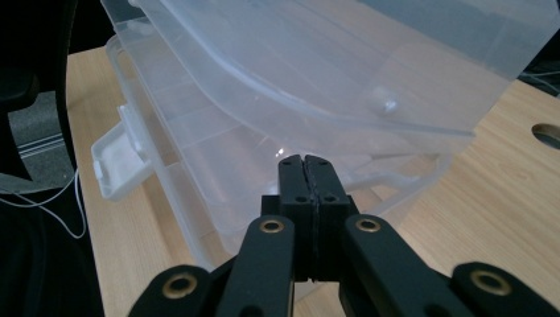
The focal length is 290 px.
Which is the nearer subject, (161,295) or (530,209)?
(161,295)

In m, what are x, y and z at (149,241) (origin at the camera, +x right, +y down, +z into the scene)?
(-0.120, 0.076, 0.266)

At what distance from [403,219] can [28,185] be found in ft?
1.539

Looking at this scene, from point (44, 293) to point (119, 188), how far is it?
0.132 metres

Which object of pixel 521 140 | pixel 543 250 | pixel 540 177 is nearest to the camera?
pixel 543 250

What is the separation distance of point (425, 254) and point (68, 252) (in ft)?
1.188

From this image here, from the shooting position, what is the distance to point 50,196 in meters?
0.379

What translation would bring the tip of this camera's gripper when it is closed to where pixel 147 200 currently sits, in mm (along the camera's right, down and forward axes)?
(-146, 34, 185)

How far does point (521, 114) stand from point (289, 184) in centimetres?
44.0

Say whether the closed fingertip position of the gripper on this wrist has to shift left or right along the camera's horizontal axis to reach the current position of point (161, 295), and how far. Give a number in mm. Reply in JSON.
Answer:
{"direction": "left", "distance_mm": 30}

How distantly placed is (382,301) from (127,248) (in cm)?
26.8

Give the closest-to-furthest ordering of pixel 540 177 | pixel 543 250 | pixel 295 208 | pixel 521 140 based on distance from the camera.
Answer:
1. pixel 295 208
2. pixel 543 250
3. pixel 540 177
4. pixel 521 140

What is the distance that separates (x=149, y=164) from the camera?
21.5cm

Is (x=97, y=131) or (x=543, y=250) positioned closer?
(x=543, y=250)

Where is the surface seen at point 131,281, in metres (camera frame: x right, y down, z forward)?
(-0.125, 0.104, 0.242)

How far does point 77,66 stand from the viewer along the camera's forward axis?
471mm

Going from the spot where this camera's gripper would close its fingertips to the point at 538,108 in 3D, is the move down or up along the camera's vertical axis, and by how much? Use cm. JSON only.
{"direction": "up", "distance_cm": 7.7}

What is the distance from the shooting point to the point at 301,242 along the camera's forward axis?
8.2 centimetres

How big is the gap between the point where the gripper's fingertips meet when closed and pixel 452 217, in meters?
0.238

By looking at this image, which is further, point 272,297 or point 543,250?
point 543,250

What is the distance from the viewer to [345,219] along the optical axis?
0.242 ft

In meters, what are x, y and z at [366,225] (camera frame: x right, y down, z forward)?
(0.022, 0.017, 0.072)

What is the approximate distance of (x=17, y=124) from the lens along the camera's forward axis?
1.336 meters

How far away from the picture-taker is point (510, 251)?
25.6 cm

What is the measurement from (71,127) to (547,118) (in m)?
0.627

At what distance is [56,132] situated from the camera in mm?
1307

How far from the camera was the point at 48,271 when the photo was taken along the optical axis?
27.0 centimetres
